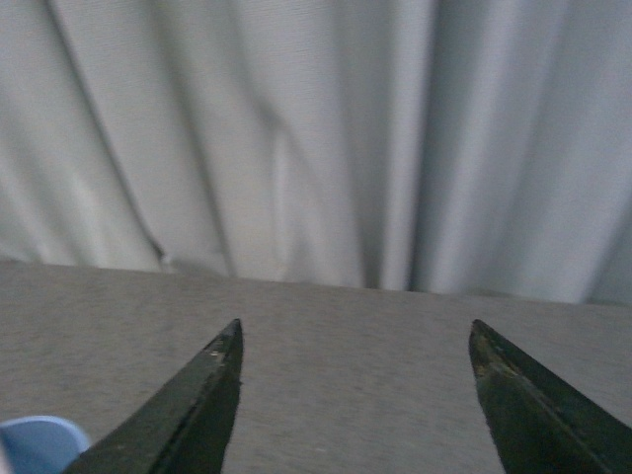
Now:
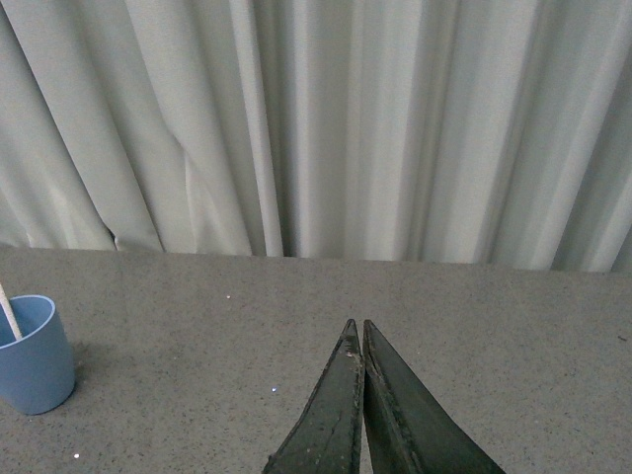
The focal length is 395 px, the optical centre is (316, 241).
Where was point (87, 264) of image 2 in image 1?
[125, 294]
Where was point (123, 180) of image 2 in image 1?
[182, 173]
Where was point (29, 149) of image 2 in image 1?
[43, 125]
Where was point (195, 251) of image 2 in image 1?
[278, 278]
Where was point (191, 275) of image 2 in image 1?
[279, 318]
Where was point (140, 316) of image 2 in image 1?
hidden
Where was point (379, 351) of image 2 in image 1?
on the gripper
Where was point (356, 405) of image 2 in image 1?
on the gripper
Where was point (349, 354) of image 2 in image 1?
on the gripper
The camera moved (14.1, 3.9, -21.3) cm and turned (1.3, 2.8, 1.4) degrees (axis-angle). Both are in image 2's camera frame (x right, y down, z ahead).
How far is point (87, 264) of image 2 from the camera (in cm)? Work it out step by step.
Same point in image 1: (125, 294)
Lens distortion: small
With the camera's turn undone = (125, 294) rotated by (-1.3, -2.8, -1.4) degrees = (101, 310)
Parallax in y = 310 - 264 = 46 px
Pixels from centre = 310 - 241 = 69 px
Depth = (focal length × move down - pixels from centre × move ahead) / parallax = (395 × 3.9 - 69 × (-21.3)) / 46 = (1540.5 - (-1469.7)) / 46 = 3010.2 / 46 = 65.4 cm
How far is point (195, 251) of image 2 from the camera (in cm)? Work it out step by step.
Same point in image 1: (278, 278)
Lens distortion: small
With the camera's turn undone = (278, 278) rotated by (-1.3, -2.8, -1.4) degrees = (259, 288)
Parallax in x = 259 - 195 = 64 px
Pixels from centre = 259 - 316 = -57 px
Depth = (focal length × move right - pixels from centre × move ahead) / parallax = (395 × 14.1 - (-57) × (-21.3)) / 64 = (5569.5 - 1214.1) / 64 = 4355.4 / 64 = 68.1 cm
